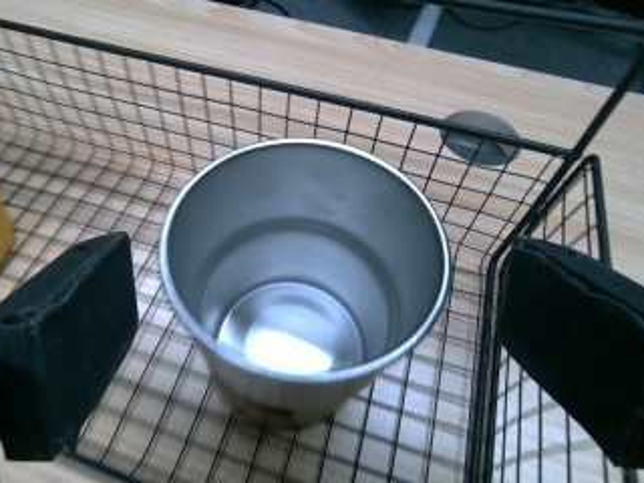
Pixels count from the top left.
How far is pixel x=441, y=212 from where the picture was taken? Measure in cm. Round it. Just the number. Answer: 25
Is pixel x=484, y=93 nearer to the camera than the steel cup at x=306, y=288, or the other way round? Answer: steel cup at x=306, y=288
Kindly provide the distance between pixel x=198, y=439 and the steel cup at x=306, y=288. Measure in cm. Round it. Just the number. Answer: 7
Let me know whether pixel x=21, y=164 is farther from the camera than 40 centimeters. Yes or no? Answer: no
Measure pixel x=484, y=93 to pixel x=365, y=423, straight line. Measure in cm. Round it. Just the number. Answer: 24
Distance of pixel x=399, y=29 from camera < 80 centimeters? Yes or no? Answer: no
